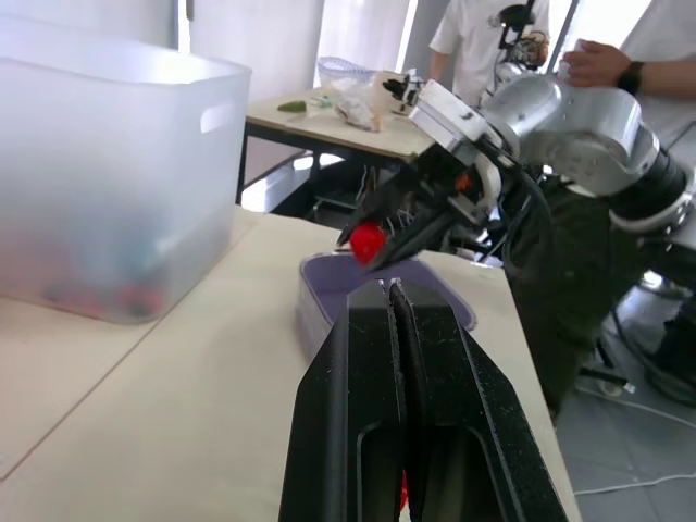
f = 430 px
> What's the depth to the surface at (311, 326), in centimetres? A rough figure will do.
38 centimetres
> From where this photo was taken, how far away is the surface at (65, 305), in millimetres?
393 millimetres
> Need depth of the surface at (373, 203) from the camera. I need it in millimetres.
321 millimetres
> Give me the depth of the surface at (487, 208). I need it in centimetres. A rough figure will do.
31 centimetres
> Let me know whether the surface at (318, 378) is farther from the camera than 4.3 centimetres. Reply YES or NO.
YES
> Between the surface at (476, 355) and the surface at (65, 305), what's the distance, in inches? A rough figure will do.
17 inches
